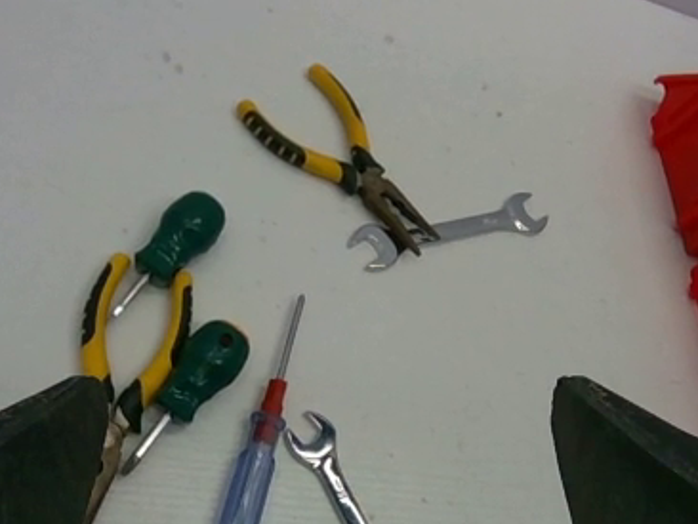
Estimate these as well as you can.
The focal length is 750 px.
Operator: If the gripper's shell got scuffed by the small screwdriver seen at (256,462), which side, right or left in the camera's view, would the scuff least likely be on?
Robot: Right.
Operator: Where, left or right, would the green-handled screwdriver seen at (218,347) be in a top-bottom flipped copy of the picture?
Robot: Left.
